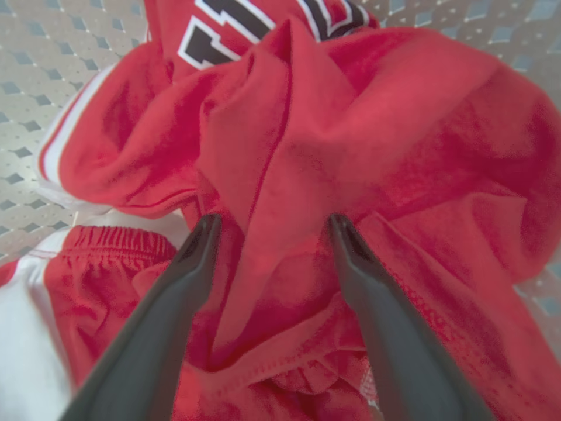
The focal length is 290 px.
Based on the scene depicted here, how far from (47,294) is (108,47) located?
0.124m

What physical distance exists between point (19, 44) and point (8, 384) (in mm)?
139

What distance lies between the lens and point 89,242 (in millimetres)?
134

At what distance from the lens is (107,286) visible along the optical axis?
0.440 ft

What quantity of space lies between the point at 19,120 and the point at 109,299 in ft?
0.298

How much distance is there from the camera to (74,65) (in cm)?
13.4

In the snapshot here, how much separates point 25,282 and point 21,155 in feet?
0.194

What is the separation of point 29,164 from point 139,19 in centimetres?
9.1

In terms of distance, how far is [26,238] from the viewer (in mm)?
149

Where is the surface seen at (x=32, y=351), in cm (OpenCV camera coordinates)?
(-10.6, 6.0, 12.0)

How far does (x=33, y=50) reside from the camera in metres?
0.114

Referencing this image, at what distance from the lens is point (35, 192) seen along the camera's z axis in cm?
14.5

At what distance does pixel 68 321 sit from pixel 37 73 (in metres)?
0.112

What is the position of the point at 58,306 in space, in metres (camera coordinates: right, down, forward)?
(-0.101, 0.044, 0.130)

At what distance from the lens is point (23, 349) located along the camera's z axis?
0.391 ft

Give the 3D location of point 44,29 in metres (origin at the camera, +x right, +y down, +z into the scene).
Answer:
(-0.098, -0.075, 0.113)

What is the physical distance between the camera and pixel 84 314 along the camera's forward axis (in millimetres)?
132

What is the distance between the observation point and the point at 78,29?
0.406 ft
